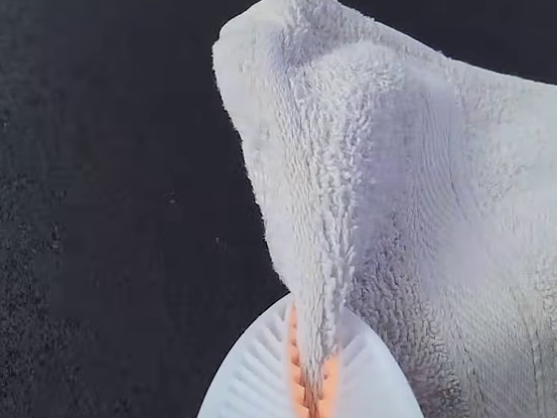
- From the camera's viewpoint, is the spot at pixel 157,197 closer in than the spot at pixel 335,345?
- no
- How far does the spot at pixel 31,246 lie from the point of view of this shot? Use centimeters. Round it. Say it as you would aloud.
- eighteen centimetres
- Need depth of the spot at pixel 162,300 from the camera. Use centimeters. Round it. Say it as you would aloud.
- seventeen centimetres
- Give me the depth of the spot at pixel 112,297. Use centimeters. Round it. Say it as you would aloud.
- seventeen centimetres
